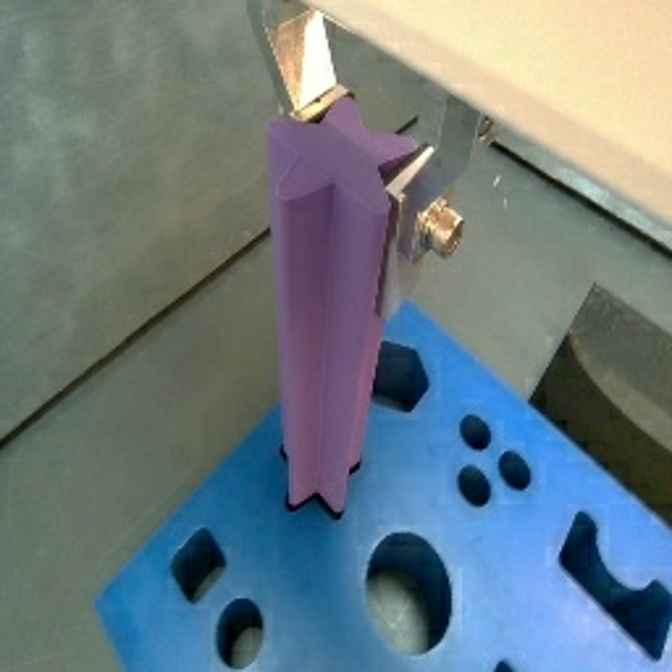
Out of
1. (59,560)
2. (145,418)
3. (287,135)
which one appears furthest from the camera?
(145,418)

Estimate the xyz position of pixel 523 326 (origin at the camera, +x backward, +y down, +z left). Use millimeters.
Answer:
(-351, -8, -168)

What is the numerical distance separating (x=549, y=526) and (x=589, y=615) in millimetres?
34

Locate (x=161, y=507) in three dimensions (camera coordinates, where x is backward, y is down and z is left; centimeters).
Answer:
(-26.7, 8.3, 10.9)

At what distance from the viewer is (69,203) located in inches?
11.78

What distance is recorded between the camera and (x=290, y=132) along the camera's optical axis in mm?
116

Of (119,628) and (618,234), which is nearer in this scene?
(119,628)

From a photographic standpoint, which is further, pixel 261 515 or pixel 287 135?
pixel 261 515

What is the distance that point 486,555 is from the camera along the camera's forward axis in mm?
211

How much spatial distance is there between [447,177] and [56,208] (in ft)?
0.973

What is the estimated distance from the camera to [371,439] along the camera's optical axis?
0.241 meters

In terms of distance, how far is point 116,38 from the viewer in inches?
12.42

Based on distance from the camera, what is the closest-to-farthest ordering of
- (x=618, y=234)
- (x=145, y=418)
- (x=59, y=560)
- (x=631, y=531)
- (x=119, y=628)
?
(x=119, y=628), (x=631, y=531), (x=59, y=560), (x=145, y=418), (x=618, y=234)

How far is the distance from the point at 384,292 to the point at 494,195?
14.54 inches

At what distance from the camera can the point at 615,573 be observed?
0.209 m

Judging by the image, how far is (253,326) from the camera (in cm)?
34.2

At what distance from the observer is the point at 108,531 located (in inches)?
10.16

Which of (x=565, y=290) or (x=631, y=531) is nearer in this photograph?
(x=631, y=531)

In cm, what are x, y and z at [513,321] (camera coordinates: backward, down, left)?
(-35.3, -1.1, -16.0)

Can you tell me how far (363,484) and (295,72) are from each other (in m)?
0.162

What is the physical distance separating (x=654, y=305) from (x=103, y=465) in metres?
0.467

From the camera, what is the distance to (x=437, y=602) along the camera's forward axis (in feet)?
0.732

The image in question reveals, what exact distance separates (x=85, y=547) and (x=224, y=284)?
0.183 metres
